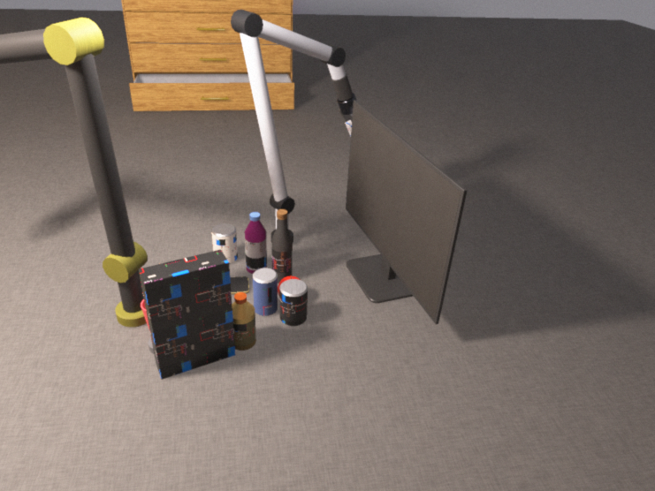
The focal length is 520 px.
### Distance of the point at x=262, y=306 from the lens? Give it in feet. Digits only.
4.7

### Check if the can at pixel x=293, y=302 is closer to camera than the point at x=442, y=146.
Yes

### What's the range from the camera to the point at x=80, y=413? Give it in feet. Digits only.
3.8

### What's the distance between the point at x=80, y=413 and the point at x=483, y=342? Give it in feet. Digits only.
3.3

